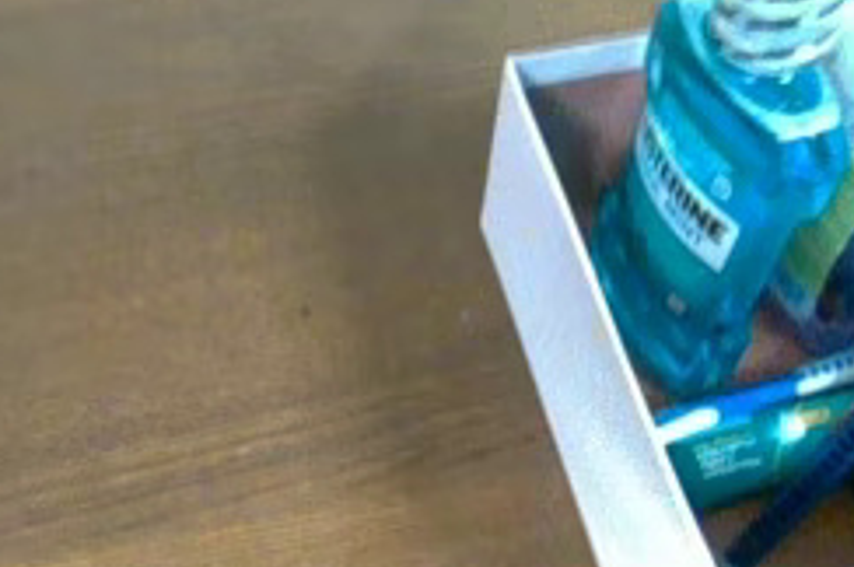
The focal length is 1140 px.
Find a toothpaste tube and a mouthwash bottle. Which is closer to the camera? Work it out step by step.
Toothpaste tube: pixel (743, 456), depth ≈ 38.2 cm
Mouthwash bottle: pixel (736, 162), depth ≈ 31.7 cm
Depths: 31.7 < 38.2
Answer: mouthwash bottle
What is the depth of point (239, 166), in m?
0.48
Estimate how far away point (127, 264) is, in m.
0.45
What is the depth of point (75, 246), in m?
0.46
